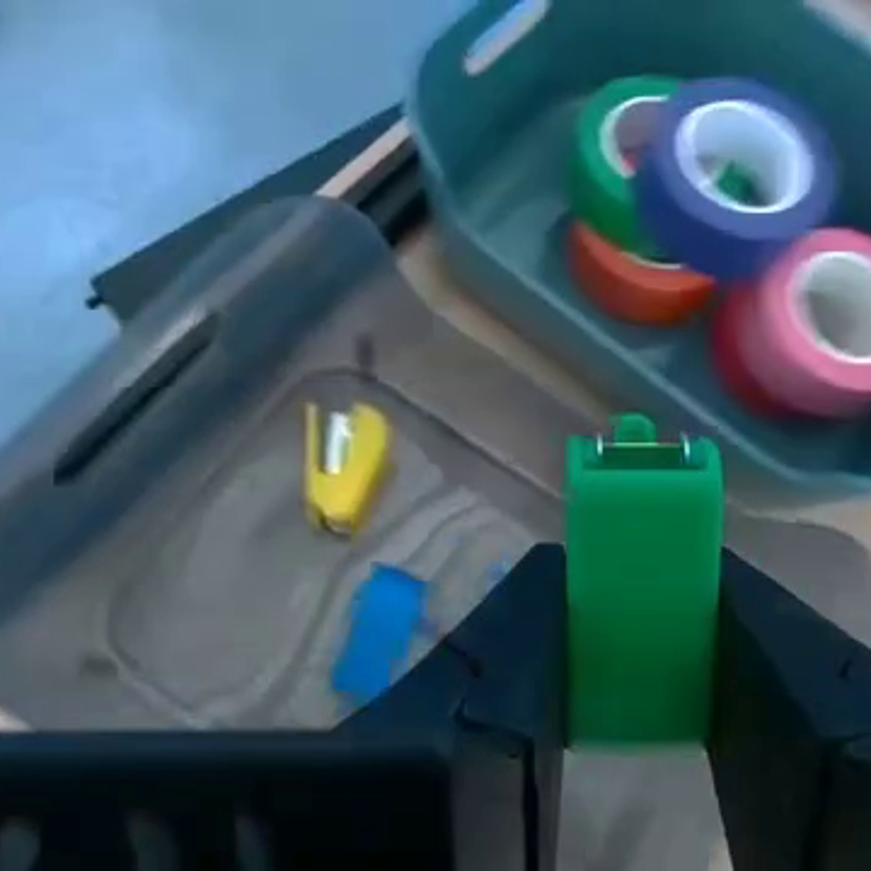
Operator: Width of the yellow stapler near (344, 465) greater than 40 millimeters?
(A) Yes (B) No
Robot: B
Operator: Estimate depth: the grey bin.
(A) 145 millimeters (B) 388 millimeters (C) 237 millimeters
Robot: C
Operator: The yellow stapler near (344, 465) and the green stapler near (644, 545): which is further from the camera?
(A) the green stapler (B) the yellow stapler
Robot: B
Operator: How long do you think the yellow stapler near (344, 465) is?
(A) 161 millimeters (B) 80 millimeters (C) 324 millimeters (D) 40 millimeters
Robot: D
